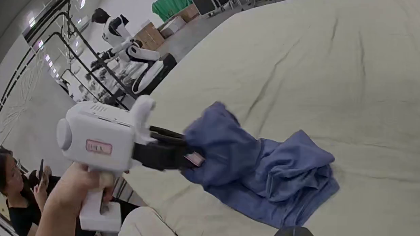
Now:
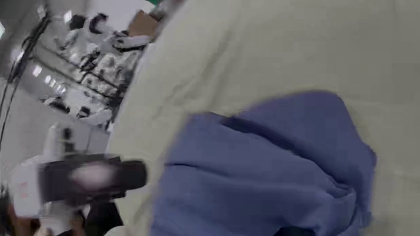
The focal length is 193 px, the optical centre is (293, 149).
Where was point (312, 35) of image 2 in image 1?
[325, 115]
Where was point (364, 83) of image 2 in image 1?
[346, 141]
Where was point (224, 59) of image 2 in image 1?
[273, 115]
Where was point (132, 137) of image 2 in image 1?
hidden
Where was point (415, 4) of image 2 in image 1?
[377, 105]
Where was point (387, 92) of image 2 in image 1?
[355, 146]
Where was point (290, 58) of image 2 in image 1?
[314, 125]
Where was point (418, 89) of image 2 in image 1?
[368, 145]
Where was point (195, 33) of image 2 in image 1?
[242, 86]
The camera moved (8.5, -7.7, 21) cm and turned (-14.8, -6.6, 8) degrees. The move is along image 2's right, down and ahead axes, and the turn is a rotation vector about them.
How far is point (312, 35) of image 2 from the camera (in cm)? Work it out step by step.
Match in image 1: (325, 115)
Lens distortion: too large to triangulate
Depth by eye ≈ 19.2 cm
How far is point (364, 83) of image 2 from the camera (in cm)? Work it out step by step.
Match in image 1: (346, 141)
Lens distortion: too large to triangulate
Depth by eye ≈ 15.1 cm
